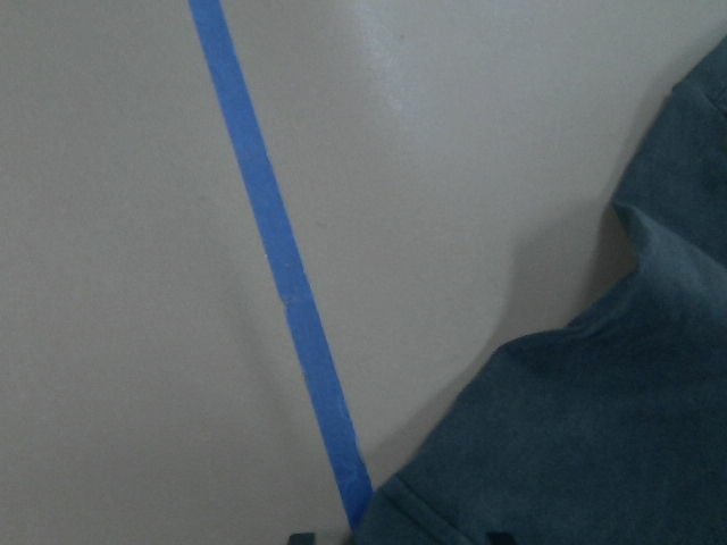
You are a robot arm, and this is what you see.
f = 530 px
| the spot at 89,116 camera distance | 6.4 inches |
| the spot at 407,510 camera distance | 6.3 inches |
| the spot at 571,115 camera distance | 8.1 inches |
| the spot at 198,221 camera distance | 6.5 inches |
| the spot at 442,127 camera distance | 7.5 inches |
